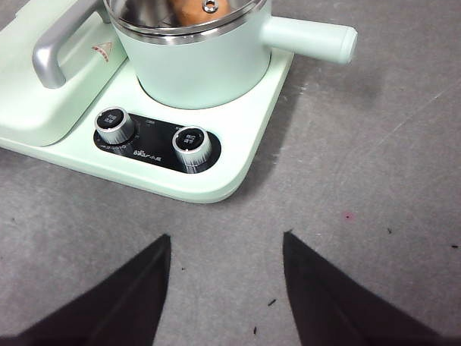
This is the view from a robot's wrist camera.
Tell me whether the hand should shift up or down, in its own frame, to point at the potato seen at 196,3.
Go up.
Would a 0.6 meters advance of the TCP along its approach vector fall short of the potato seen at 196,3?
No.
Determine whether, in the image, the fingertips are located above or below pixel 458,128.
The fingertips appear below pixel 458,128 in the image.
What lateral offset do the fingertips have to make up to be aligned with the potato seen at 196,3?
Something like 27 millimeters left.
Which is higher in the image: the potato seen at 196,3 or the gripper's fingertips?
In the image, the potato seen at 196,3 appears higher than the gripper's fingertips.
